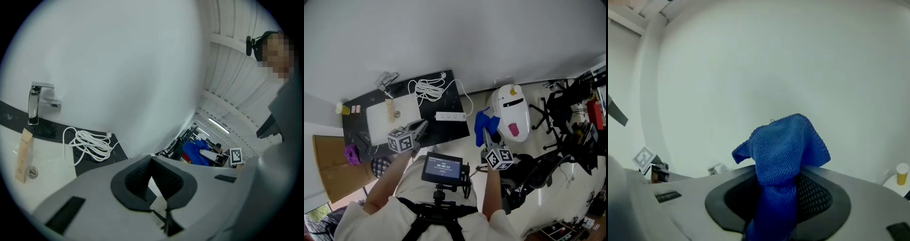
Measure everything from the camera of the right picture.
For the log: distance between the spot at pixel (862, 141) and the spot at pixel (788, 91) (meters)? 0.725 meters
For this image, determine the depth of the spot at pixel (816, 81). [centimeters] 60.2 centimeters
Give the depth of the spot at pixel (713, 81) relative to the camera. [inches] 29.6 inches
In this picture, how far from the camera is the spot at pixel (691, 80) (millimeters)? 798 millimeters
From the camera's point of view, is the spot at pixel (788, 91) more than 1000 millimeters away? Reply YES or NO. NO
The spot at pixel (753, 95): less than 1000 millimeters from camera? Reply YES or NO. YES
